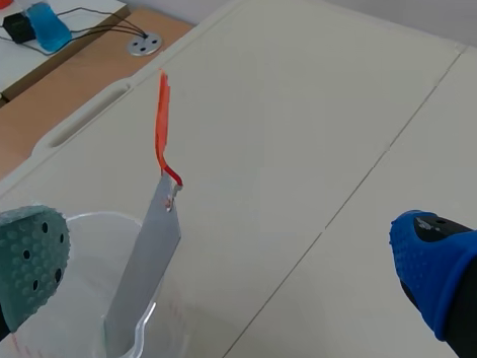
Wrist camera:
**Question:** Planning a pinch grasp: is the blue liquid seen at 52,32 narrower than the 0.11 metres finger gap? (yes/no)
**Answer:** yes

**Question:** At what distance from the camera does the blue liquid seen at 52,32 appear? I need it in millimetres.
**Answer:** Estimated at 835 millimetres.

